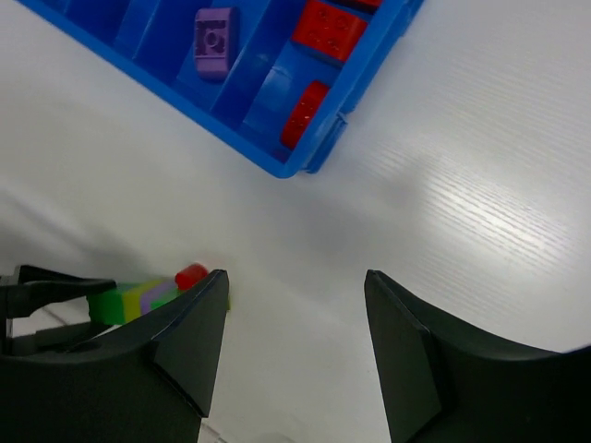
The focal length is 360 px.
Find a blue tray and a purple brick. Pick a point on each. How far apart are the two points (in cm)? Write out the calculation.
Blue tray: pixel (144, 36), depth ≈ 28.9 cm
Purple brick: pixel (216, 23), depth ≈ 31.0 cm
Offset across the image ≈ 5.7 cm
Depth offset = 31.0 - 28.9 = 2.1 cm
Distance = sqrt(offset across the image^2 + depth offset^2) = sqrt(5.7^2 + 2.1^2) = 6.1 cm
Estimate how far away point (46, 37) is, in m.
0.389
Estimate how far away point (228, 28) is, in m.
0.306
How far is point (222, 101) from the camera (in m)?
0.287
